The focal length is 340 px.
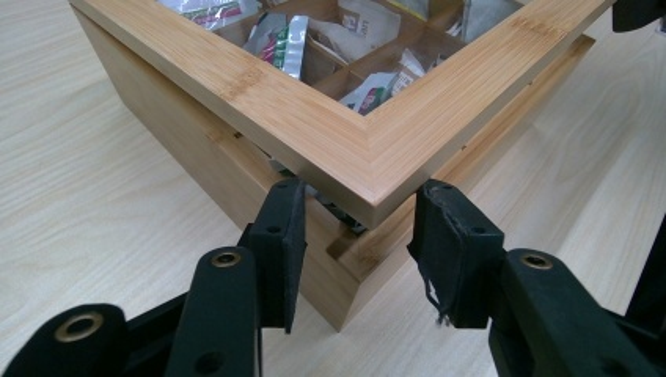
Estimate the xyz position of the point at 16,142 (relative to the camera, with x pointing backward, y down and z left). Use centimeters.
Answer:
(-22.7, -3.1, 21.2)

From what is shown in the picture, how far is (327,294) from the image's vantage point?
5.80 inches

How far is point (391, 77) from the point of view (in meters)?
0.14

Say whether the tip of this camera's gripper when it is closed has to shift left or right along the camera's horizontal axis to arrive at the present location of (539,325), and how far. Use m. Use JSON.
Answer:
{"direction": "right", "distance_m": 0.024}

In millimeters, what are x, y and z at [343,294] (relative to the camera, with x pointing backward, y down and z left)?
(-132, 41, -4)

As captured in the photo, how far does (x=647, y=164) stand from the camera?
259 mm

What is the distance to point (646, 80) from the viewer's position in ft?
1.06

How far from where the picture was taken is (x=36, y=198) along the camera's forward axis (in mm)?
204

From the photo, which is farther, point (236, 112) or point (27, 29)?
point (27, 29)

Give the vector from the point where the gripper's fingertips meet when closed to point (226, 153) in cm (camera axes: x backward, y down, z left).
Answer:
(-1.8, -2.1, 5.1)

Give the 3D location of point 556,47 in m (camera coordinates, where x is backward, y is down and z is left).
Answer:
(-0.150, -0.062, -0.099)

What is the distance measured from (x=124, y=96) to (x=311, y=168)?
208 millimetres

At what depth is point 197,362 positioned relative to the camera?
0.05m

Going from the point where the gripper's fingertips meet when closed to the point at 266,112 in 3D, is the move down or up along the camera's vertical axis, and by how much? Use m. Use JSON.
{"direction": "up", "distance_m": 0.030}

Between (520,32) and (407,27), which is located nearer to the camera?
(520,32)

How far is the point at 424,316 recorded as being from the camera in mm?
181

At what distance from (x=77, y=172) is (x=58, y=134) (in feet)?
0.13

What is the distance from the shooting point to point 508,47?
141 mm

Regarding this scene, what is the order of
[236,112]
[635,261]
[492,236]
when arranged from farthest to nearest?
[635,261] > [236,112] > [492,236]

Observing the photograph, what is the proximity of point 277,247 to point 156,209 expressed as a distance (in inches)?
6.40

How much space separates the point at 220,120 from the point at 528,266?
0.12 meters

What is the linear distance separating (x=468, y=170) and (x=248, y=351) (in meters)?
0.12

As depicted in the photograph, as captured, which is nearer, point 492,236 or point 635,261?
point 492,236

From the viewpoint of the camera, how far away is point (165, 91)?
0.518 feet

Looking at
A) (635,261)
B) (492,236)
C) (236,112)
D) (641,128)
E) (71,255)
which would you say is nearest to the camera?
(492,236)

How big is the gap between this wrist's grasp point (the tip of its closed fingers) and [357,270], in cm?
2.1
